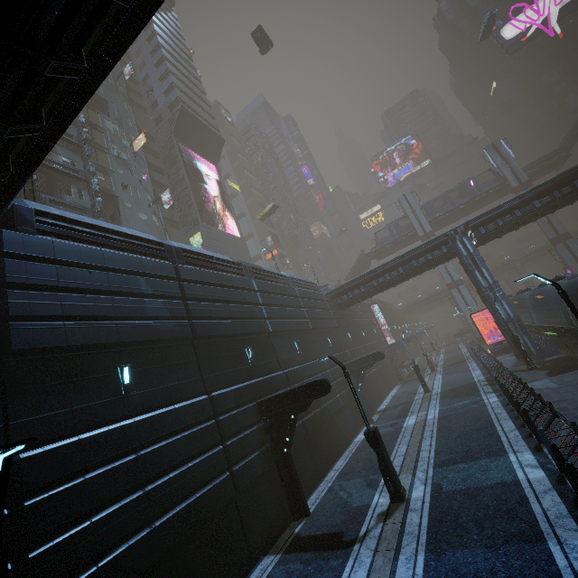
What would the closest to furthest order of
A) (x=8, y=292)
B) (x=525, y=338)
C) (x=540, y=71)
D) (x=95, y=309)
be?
(x=8, y=292), (x=95, y=309), (x=525, y=338), (x=540, y=71)

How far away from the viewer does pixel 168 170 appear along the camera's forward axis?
40.7 m

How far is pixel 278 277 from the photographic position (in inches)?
905

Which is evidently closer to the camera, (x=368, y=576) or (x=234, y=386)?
(x=368, y=576)

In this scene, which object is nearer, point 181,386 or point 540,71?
point 181,386

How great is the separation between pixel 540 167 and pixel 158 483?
58429 millimetres

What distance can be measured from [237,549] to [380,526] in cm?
487

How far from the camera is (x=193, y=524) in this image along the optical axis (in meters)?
8.73

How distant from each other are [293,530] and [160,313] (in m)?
9.95

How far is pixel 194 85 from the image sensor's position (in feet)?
161

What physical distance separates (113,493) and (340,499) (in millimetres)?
9109

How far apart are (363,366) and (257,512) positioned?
1415cm

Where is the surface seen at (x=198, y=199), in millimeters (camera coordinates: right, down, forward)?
(-24418, -24175, 77750)

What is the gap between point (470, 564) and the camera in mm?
6738

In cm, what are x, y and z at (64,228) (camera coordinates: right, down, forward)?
(-800, -217, 1030)

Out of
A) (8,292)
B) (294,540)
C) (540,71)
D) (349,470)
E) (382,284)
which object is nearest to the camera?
(8,292)

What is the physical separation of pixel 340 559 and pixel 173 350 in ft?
28.5

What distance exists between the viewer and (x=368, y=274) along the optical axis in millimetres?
29266

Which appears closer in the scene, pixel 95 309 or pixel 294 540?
pixel 95 309

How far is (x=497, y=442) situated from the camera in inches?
471

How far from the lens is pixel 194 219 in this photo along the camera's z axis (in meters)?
37.2

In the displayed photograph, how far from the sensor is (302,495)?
479 inches

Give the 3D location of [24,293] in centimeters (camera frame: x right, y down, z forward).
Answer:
(-714, 13, 781)
